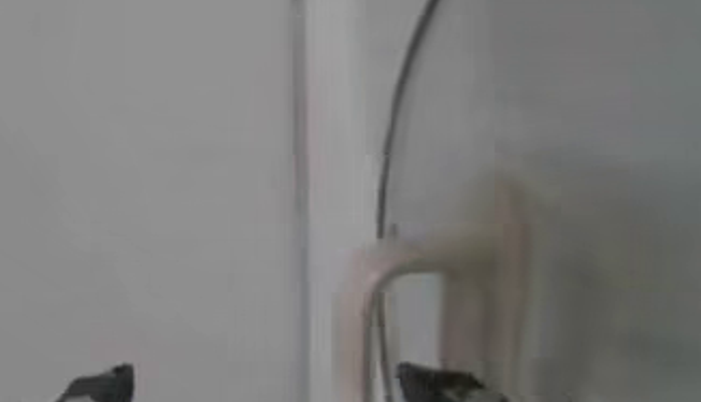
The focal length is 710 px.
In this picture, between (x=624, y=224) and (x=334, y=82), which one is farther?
(x=334, y=82)

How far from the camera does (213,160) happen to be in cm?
49.5

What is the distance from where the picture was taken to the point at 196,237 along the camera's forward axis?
501 mm

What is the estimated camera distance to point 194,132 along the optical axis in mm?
487

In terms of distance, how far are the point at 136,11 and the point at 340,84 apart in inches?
6.02

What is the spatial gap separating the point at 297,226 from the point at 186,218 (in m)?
0.083

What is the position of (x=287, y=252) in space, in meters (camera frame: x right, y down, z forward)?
(-0.048, 0.038, 0.526)

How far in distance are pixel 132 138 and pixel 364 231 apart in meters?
0.182

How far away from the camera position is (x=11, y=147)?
0.445m

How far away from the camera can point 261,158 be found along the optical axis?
0.507m

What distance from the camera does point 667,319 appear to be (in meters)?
0.196

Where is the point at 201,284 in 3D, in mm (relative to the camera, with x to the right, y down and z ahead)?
(-110, 61, 508)

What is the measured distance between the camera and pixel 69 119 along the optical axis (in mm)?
456

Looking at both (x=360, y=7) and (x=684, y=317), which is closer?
(x=684, y=317)

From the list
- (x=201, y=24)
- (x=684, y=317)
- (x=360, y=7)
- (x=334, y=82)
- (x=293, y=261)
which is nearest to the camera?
(x=684, y=317)

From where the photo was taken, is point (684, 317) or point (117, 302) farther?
point (117, 302)

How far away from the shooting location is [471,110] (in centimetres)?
28.0

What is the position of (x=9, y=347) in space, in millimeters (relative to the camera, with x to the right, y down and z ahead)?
(-241, 104, 468)

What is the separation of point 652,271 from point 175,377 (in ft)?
1.292

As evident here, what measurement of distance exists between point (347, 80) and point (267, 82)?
109 mm

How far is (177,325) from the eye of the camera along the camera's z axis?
50.7cm

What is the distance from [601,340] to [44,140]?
37.1 cm

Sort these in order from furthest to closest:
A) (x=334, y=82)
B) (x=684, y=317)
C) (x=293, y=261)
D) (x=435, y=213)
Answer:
1. (x=293, y=261)
2. (x=334, y=82)
3. (x=435, y=213)
4. (x=684, y=317)
